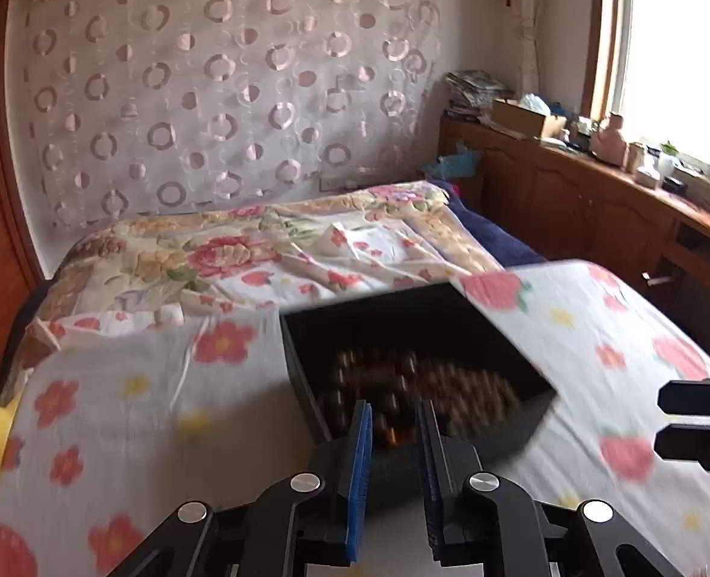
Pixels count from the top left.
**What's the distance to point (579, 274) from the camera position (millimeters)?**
401

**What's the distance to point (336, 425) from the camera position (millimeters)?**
204

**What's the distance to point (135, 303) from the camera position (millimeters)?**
795

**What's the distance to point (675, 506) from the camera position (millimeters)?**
146

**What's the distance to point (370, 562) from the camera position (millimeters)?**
152

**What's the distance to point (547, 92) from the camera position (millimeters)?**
1705

